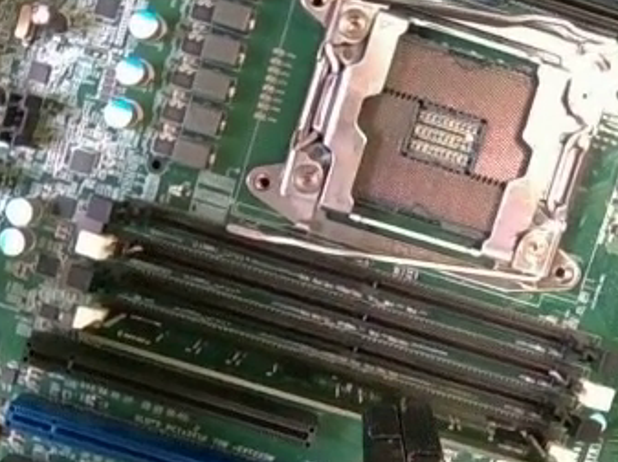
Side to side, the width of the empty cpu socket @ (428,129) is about 0.051 m.
